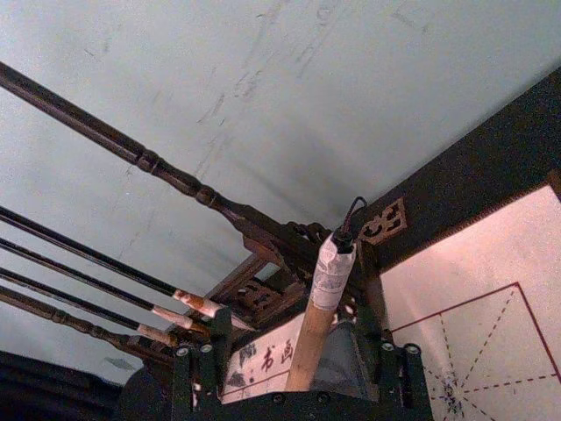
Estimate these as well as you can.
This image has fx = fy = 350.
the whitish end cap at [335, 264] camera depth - 14 cm
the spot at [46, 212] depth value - 43 cm
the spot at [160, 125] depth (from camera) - 33 cm
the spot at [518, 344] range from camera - 18 cm
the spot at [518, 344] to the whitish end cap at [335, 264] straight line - 12 cm
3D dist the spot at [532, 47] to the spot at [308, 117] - 17 cm
